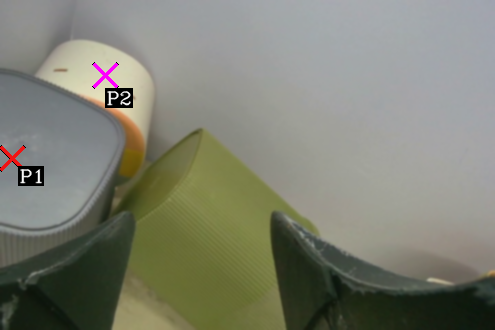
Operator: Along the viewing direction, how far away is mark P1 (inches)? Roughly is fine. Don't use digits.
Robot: twelve inches
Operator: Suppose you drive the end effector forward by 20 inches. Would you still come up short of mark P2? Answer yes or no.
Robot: no
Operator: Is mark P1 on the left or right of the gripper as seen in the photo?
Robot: left
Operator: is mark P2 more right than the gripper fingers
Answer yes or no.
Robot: no
